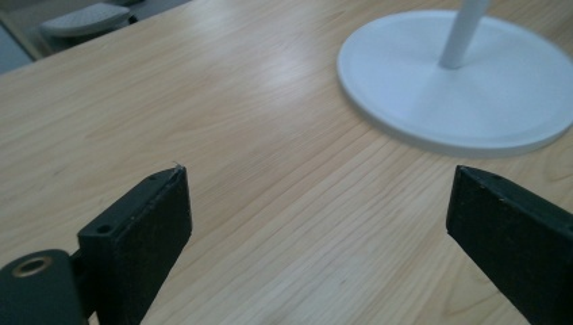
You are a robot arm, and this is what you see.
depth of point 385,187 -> Roughly 8.4 in.
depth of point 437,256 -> Roughly 7.1 in.
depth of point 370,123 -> Roughly 9.9 in.
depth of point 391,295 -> Roughly 6.7 in.
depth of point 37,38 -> Roughly 52.0 in.
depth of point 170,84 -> Roughly 12.2 in.
